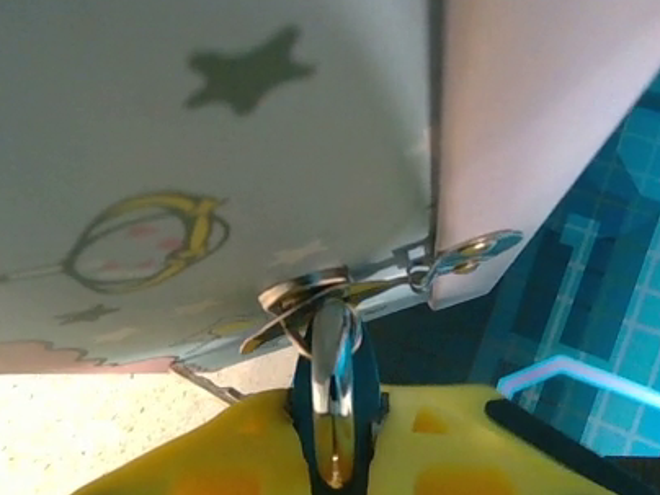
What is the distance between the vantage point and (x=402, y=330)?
2.347ft

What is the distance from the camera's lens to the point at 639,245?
66.0 centimetres

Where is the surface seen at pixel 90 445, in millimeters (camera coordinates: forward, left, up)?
(292, 107, -88)

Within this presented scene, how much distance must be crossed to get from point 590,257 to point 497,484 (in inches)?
25.81

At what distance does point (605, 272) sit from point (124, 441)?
525 mm

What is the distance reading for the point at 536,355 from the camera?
2.240 feet

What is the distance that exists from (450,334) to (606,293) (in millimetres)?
169

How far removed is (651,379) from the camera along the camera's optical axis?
0.66 meters

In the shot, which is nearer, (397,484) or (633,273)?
(397,484)

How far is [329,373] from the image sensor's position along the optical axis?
0.07 m

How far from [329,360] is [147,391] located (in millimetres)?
280

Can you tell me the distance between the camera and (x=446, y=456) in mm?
74

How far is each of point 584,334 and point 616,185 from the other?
6.31 inches

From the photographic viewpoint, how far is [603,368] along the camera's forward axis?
2.189ft

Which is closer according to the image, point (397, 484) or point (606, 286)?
point (397, 484)

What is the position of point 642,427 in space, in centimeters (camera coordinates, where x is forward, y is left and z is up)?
(65.8, -31.9, -18.2)

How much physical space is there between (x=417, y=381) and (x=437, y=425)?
648 millimetres

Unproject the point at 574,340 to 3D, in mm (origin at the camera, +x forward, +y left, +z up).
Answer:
(674, -256, -97)

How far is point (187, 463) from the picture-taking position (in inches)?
2.85

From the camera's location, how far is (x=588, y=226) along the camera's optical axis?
673mm
